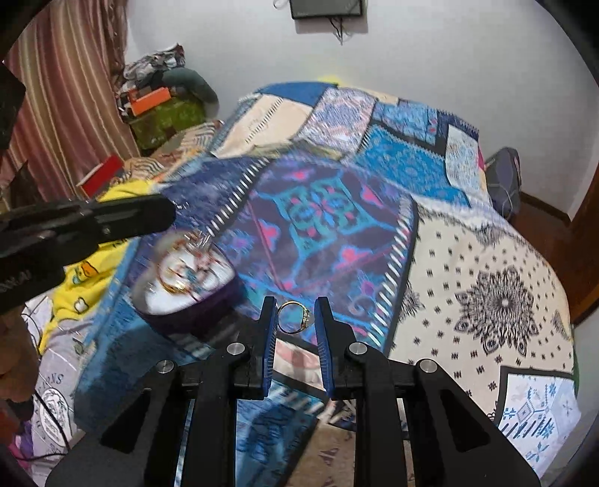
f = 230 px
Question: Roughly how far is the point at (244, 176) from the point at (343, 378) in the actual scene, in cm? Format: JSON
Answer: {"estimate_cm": 28}

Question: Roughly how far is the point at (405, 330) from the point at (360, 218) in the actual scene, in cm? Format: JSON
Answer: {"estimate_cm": 12}

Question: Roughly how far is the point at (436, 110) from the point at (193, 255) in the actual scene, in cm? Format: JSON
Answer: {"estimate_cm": 75}

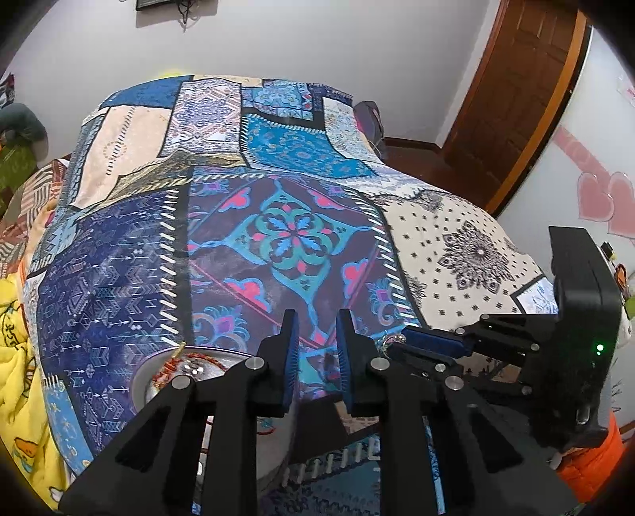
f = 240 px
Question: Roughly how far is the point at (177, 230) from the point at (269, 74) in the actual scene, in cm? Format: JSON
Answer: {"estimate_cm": 130}

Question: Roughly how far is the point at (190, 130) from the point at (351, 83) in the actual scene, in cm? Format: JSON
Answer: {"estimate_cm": 126}

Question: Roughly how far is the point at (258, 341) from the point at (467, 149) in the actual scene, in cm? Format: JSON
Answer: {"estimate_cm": 208}

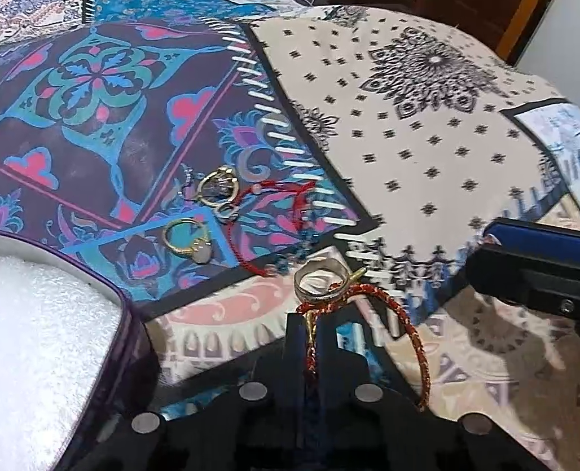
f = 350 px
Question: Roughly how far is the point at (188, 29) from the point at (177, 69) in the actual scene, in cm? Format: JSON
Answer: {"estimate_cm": 5}

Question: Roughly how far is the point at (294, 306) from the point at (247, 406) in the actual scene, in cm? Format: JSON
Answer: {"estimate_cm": 6}

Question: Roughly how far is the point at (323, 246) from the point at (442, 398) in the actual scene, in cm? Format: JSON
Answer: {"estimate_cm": 8}

